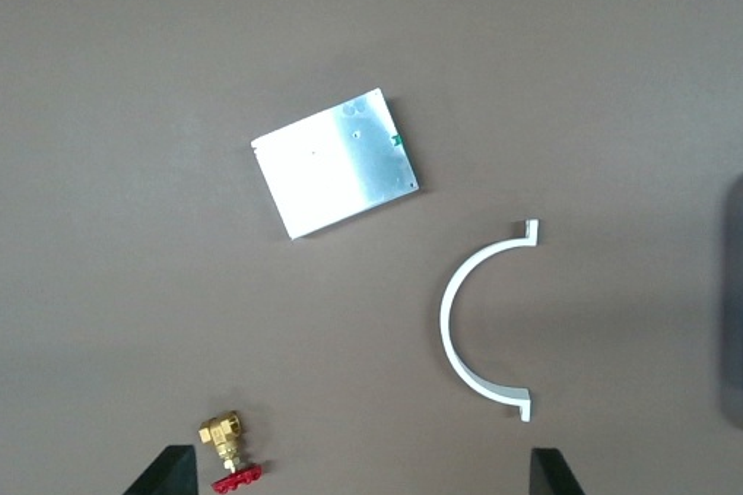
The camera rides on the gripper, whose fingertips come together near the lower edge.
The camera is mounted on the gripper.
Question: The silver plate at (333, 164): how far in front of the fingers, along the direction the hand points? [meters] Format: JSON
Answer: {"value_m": 0.371}

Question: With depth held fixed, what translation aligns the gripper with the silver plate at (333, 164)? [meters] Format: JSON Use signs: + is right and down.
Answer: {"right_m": -0.051, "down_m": -0.123}

